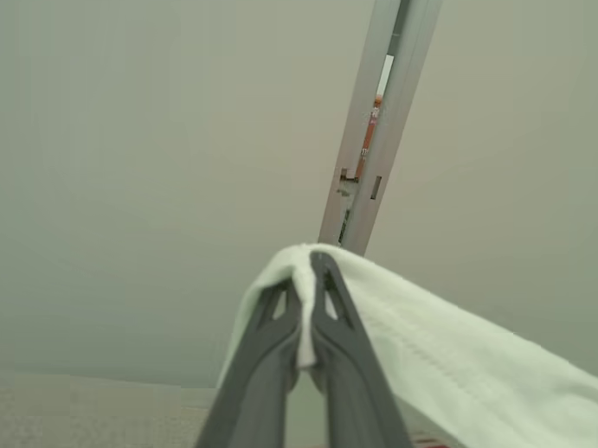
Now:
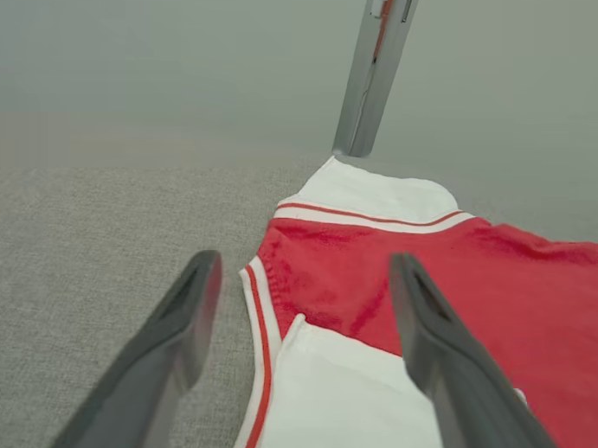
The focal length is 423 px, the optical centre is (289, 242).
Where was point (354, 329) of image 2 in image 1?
out of view
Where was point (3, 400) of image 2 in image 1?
out of view
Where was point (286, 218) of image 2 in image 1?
out of view
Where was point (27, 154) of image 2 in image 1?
out of view
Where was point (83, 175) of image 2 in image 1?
out of view
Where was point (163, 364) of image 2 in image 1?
on the gripper
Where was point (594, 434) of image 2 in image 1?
out of view
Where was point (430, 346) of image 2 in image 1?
on the gripper
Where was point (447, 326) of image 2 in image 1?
on the gripper
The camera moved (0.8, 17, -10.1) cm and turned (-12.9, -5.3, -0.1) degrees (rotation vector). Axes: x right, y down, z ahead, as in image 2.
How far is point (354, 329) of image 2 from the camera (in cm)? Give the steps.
Same point in image 1: out of view, so can't triangulate
Depth: about 22.3 cm
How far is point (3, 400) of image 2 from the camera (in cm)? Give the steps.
Same point in image 1: out of view, so can't triangulate
Depth: about 17.9 cm
